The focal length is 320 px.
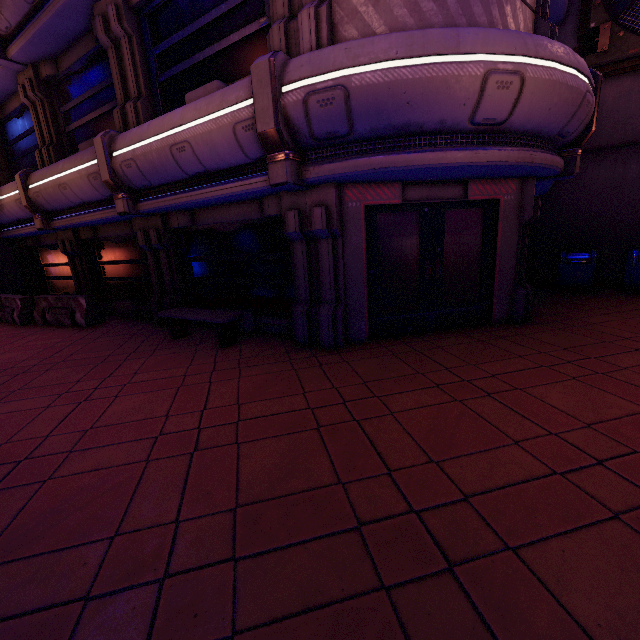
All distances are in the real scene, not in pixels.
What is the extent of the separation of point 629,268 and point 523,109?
25.3 ft

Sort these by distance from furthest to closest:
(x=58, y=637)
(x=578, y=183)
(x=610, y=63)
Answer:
(x=578, y=183)
(x=610, y=63)
(x=58, y=637)

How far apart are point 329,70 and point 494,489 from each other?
205 inches

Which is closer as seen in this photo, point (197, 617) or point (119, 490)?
point (197, 617)

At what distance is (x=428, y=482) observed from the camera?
269 centimetres

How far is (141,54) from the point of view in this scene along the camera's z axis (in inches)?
289

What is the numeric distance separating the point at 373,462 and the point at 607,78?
12.8 m

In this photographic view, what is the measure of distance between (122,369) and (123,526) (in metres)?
3.97

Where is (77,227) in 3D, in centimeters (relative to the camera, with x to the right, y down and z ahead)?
(-802, -306, 1059)

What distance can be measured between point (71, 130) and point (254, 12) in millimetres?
7737

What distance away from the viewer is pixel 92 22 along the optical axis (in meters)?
7.81

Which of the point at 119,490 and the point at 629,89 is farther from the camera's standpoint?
the point at 629,89

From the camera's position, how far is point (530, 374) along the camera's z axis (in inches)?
177

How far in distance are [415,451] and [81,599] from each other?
8.77ft

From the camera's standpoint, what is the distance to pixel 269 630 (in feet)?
5.72

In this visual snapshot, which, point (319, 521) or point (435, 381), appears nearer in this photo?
point (319, 521)

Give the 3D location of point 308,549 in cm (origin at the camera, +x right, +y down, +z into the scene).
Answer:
(-8, 156, 218)

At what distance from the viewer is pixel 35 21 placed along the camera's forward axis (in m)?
7.98

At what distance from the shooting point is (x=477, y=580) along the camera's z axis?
6.29 feet

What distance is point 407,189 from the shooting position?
590cm

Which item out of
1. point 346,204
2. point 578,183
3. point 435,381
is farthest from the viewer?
point 578,183

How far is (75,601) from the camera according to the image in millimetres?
1955

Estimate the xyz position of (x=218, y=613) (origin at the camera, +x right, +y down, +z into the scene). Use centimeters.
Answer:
(-58, 169, 184)
